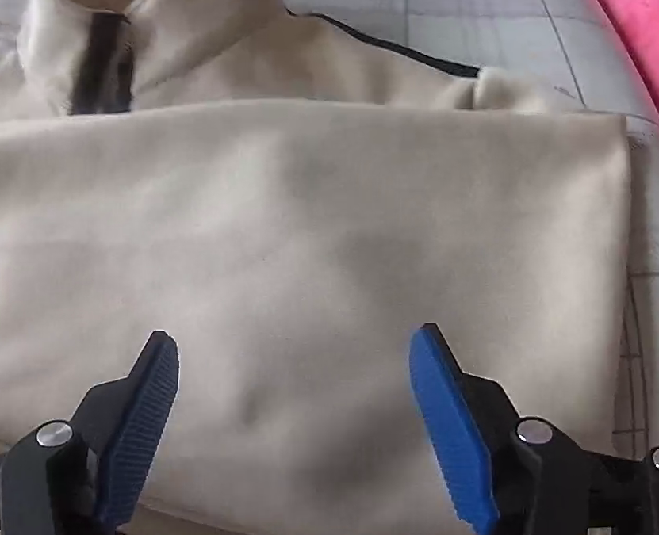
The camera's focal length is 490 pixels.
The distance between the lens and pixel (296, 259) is 173 millimetres.
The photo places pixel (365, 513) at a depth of 129 millimetres.
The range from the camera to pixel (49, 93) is 235 millimetres.
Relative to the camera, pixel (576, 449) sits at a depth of 74 millimetres.
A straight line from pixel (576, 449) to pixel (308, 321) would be 101 millimetres long.
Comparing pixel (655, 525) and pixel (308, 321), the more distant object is pixel (308, 321).
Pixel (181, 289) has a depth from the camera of 173 millimetres.
